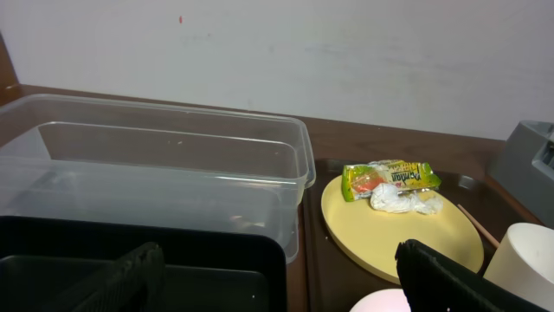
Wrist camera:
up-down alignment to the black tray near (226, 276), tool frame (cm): down: 14.5
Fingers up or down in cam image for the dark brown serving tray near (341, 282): down
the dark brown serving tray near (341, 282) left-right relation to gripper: right
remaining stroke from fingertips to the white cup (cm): 8.5
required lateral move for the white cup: right
